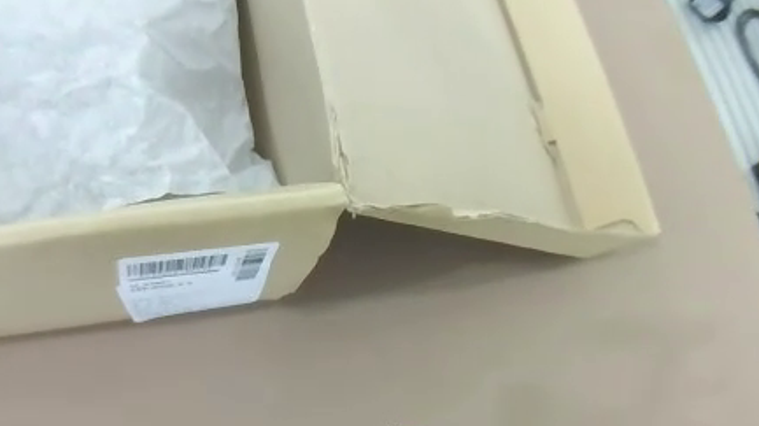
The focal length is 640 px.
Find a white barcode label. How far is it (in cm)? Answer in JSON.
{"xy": [193, 276], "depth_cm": 20.2}
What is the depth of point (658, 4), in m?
0.448
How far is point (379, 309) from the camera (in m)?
0.304
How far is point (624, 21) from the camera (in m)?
0.427
